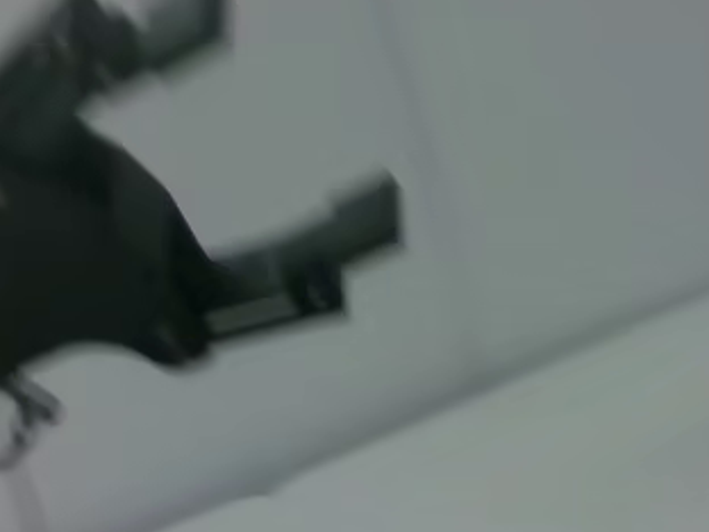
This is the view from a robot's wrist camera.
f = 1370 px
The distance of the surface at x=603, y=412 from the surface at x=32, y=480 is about 0.400 m.
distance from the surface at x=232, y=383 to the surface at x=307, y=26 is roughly 0.271 m
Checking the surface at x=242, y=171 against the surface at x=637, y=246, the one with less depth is the surface at x=242, y=171.
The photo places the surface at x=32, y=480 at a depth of 0.925 m.
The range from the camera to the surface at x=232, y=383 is 1.002 m.
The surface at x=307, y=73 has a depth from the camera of 1.029 m.
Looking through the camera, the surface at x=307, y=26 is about 1.028 m away.
